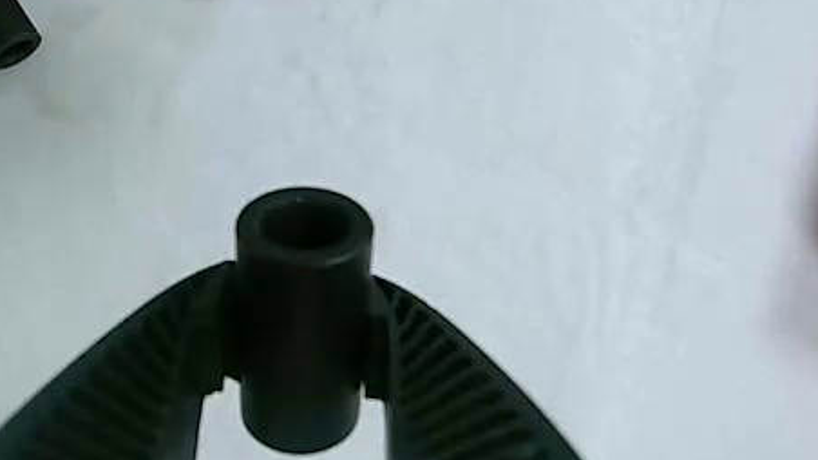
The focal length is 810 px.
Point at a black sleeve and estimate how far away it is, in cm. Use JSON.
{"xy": [303, 317], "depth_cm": 12.3}
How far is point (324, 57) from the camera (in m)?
0.26
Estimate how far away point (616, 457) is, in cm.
25.2
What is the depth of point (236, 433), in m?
0.24
